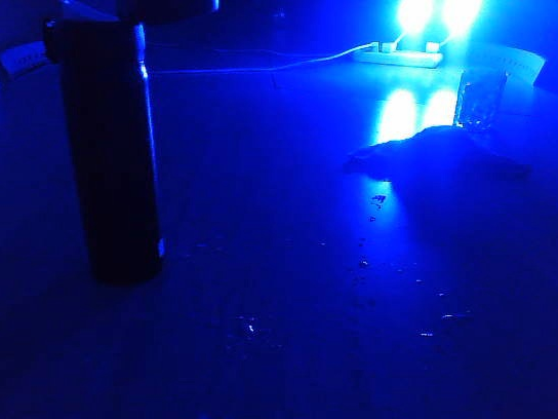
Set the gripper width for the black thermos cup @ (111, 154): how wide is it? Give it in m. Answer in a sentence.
To grasp the black thermos cup @ (111, 154), the gripper must open about 0.061 m.
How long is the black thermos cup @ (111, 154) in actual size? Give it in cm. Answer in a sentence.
At full length, the black thermos cup @ (111, 154) measures close to 20.5 cm.
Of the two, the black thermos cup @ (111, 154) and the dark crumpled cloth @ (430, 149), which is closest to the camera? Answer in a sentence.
Comparing how far the black thermos cup @ (111, 154) and the dark crumpled cloth @ (430, 149) are from the camera, the nearer is the black thermos cup.
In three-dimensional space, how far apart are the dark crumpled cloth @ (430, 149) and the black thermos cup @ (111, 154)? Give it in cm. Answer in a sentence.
Measured in 3D, the distance from the dark crumpled cloth @ (430, 149) to the black thermos cup @ (111, 154) is 52.1 cm.
